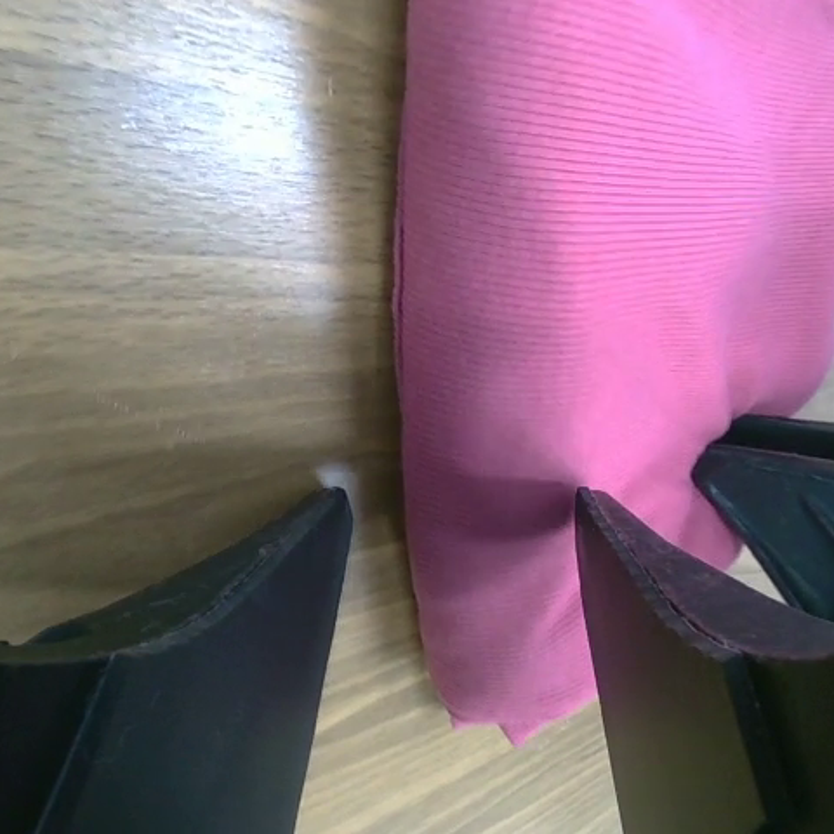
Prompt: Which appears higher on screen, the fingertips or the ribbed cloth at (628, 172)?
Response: The ribbed cloth at (628, 172).

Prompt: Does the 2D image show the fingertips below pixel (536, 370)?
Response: Yes.

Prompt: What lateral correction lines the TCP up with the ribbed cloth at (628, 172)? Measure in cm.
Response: Right: 3.5 cm.

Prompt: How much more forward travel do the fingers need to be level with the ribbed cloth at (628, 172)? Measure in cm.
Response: 4.6 cm.

